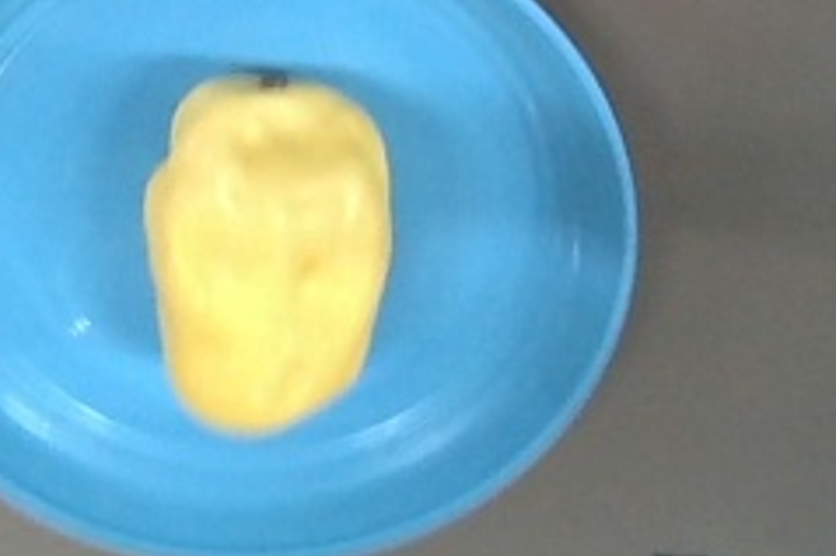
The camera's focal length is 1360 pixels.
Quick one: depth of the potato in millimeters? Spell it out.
three hundred five millimetres

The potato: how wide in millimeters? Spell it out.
fifty-six millimetres

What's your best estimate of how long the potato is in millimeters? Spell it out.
eighty-four millimetres

